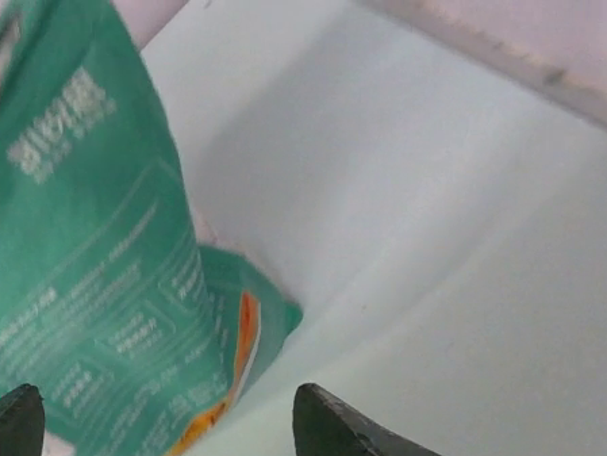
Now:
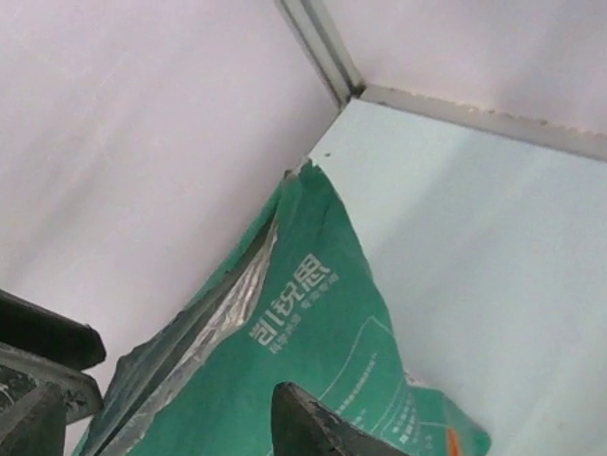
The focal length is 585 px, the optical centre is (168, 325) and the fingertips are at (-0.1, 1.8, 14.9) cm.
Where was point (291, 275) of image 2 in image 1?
[57, 91]
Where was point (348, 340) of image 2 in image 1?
[127, 181]
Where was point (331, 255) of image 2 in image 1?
[108, 77]
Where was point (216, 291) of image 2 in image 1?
out of view
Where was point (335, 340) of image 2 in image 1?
[113, 179]
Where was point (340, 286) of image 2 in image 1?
[119, 117]
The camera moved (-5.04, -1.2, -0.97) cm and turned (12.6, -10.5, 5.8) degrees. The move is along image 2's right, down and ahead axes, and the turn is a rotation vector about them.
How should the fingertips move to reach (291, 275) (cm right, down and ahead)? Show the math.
In image 1: (57, 91)
Lens distortion: small
With the camera's turn undone = (57, 91) rotated by (-12.6, 10.5, -5.8) degrees = (154, 239)
Parallax in x = 154 − 291 = -137 px
Pixels from centre = 154 − 168 = -14 px
Depth = (focal length × move right − pixels from centre × move ahead) ÷ parallax = (585 × (-5.04) − (-14) × (-0.97)) ÷ (-137) = (-2948.4 − 13.58) ÷ (-137) = -2961.98 ÷ (-137) = 21.6 cm
Right of the camera = (x − centre x) × depth ÷ focal length = (291 − 168) × 21.6 ÷ 585 = 4.5 cm
Down from the camera = (y − centre y) × depth ÷ focal length = (275 − 325) × 21.6 ÷ 585 = -1.8 cm
Offset = (right, down, depth) − fingertips = (4.5, -1.8, 21.6) − (-0.1, 1.8, 14.9) = (4.6, -3.6, 6.7) cm
Would closing now pinch that exact spot? no
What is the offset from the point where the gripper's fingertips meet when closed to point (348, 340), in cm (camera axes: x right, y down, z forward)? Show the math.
In image 1: (127, 181)
Lens distortion: small
With the camera's turn undone = (127, 181) rotated by (-12.6, 10.5, -5.8) degrees = (227, 312)
Parallax in x = 227 − 348 = -121 px
Pixels from centre = 227 − 168 = 59 px
Depth = (focal length × move right − pixels from centre × move ahead) ÷ parallax = (585 × (-5.04) − 59 × (-0.97)) ÷ (-121) = (-2948.4 − (-57.23)) ÷ (-121) = -2891.17 ÷ (-121) = 23.9 cm
Right of the camera = (x − centre x) × depth ÷ focal length = (348 − 168) × 23.9 ÷ 585 = 7.4 cm
Down from the camera = (y − centre y) × depth ÷ focal length = (340 − 325) × 23.9 ÷ 585 = 0.6 cm
Offset = (right, down, depth) − fingertips = (7.4, 0.6, 23.9) − (-0.1, 1.8, 14.9) = (7.5, -1.2, 9.0) cm
Would closing now pinch that exact spot? no
